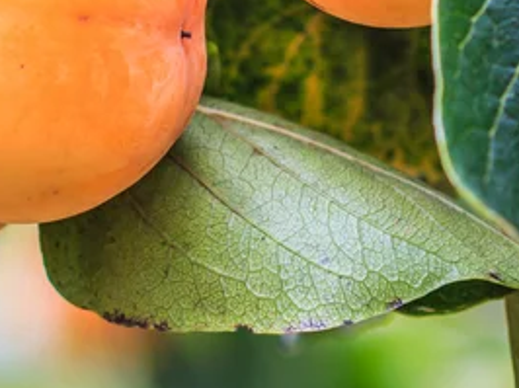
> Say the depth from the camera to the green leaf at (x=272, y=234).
~40.0 centimeters.
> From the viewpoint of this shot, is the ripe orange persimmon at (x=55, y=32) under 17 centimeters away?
No.
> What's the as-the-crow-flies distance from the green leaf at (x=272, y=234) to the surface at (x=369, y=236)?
~1.9 centimeters.
